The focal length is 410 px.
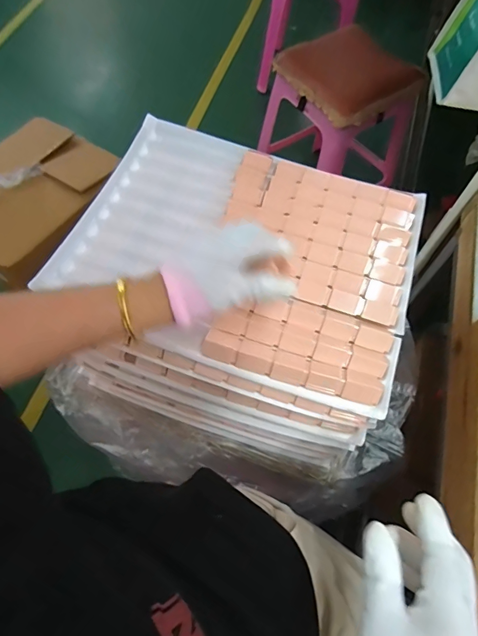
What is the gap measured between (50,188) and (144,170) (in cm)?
68.6

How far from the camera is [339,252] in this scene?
0.48 meters

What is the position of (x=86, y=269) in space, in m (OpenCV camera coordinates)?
(-0.177, -0.057, 0.482)

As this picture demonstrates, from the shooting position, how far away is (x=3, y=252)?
1.10 m

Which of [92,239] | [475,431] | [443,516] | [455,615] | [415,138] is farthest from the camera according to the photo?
[415,138]

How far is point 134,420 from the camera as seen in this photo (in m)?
0.66

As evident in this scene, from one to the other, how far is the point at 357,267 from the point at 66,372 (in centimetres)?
48.9

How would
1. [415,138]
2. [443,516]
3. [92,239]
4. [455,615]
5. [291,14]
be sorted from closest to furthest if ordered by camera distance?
[455,615], [443,516], [92,239], [415,138], [291,14]

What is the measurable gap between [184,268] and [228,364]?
120 millimetres

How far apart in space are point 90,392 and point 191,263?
15.15 inches

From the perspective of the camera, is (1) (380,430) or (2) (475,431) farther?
(1) (380,430)

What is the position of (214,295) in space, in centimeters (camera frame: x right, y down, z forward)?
(-2.1, -2.0, 35.3)

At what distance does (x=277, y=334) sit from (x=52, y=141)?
1058 millimetres

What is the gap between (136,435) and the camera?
0.65m

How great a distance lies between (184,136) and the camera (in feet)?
1.87

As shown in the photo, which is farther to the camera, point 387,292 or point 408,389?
point 408,389

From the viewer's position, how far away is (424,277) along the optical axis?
0.79 metres

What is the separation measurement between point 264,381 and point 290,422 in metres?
0.09

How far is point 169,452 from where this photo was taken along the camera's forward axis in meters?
0.64

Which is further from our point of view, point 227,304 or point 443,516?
point 227,304

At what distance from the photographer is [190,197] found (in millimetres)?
553

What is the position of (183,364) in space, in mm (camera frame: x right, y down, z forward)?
(-59, 51, 445)

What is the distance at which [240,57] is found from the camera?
186.1 centimetres
